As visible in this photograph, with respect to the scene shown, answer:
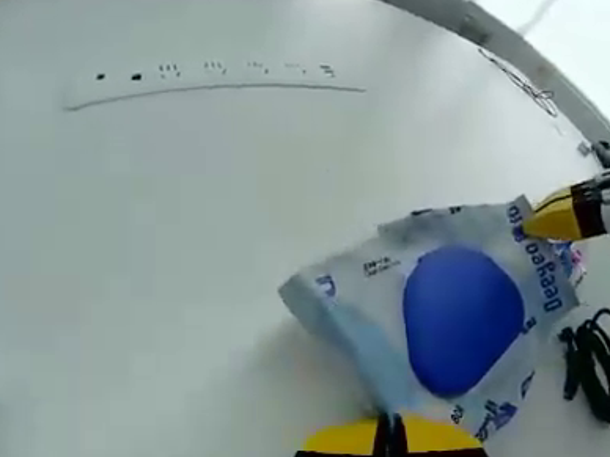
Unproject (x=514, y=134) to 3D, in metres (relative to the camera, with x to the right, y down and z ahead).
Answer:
(0.361, -0.184, 0.492)

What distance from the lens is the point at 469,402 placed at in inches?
5.10

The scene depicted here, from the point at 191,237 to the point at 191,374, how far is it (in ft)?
0.222

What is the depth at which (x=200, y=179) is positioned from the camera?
18.8 cm

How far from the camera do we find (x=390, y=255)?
155 millimetres

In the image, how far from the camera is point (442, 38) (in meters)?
0.835

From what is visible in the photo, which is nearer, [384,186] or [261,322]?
[261,322]

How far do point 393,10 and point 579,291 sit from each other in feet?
3.065

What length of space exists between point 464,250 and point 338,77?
0.243 meters

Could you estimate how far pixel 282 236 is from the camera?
182 millimetres

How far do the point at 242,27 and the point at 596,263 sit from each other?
22.54 inches

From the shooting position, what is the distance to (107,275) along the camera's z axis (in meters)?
0.136

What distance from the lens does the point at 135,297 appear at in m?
0.135

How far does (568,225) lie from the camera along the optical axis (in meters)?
0.171

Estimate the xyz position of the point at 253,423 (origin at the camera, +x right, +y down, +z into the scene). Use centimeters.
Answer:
(-2.5, 7.7, 11.8)

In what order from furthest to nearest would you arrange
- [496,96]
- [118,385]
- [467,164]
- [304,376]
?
[496,96] → [467,164] → [304,376] → [118,385]

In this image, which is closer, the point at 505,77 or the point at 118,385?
the point at 118,385

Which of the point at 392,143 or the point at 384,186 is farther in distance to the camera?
the point at 392,143

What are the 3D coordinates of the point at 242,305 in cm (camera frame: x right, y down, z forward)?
(-3.0, 3.5, 15.0)

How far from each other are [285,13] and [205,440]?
0.526 meters

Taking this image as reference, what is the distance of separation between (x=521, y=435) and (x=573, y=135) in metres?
1.330

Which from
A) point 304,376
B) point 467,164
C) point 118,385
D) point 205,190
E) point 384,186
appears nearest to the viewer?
point 118,385

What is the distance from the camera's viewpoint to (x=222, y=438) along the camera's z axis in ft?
0.360
